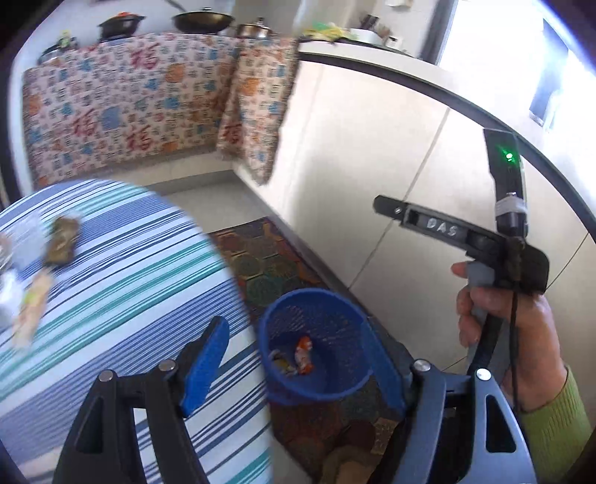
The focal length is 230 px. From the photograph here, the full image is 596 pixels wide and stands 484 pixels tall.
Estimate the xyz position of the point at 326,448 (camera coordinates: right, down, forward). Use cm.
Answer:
(8.8, 51.3, 44.6)

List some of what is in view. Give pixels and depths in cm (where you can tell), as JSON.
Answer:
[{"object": "brown wrapper", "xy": [62, 240]}, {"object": "blue striped cloth", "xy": [123, 298], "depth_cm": 17.0}, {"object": "pale wrapper", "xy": [32, 305]}]

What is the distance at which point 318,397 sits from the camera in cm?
33.6

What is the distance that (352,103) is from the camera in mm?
511

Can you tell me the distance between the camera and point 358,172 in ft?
1.92

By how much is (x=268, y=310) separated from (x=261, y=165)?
656mm

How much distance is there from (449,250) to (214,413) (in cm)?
53.7

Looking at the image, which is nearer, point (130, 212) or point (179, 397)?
point (179, 397)

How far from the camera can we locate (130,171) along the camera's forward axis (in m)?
0.77

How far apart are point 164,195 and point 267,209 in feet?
1.75

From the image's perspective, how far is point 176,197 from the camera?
1.02 meters

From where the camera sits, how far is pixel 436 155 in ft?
1.31

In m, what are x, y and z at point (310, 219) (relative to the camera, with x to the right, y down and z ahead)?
(0.059, -0.127, 0.802)

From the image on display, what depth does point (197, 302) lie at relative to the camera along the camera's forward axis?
194mm

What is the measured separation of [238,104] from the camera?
0.80 meters

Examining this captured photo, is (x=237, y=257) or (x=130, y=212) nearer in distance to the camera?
(x=130, y=212)

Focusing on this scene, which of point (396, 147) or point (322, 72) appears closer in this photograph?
point (396, 147)

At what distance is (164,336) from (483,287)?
0.851 feet
